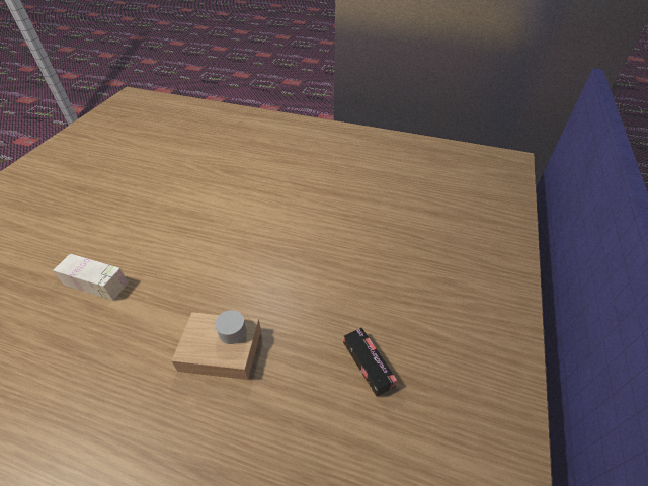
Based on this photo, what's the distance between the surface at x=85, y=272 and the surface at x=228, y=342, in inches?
Approx. 11.3in
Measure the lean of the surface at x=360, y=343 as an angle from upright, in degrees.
Approx. 90 degrees
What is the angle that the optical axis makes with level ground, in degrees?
Approx. 46 degrees
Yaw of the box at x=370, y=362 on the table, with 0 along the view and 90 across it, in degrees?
Approx. 27 degrees
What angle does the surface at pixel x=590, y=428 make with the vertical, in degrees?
Approx. 0 degrees
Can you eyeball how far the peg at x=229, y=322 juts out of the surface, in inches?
Approx. 1.0in
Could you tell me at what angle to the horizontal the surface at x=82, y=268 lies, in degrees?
Approx. 0 degrees
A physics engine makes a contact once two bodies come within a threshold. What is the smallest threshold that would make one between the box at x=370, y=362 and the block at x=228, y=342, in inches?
Approx. 5.2in
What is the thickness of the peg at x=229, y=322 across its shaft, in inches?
Approx. 1.6in
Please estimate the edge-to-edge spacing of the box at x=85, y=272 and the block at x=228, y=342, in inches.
Approx. 6.2in
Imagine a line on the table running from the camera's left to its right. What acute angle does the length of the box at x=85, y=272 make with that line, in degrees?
Approx. 19 degrees
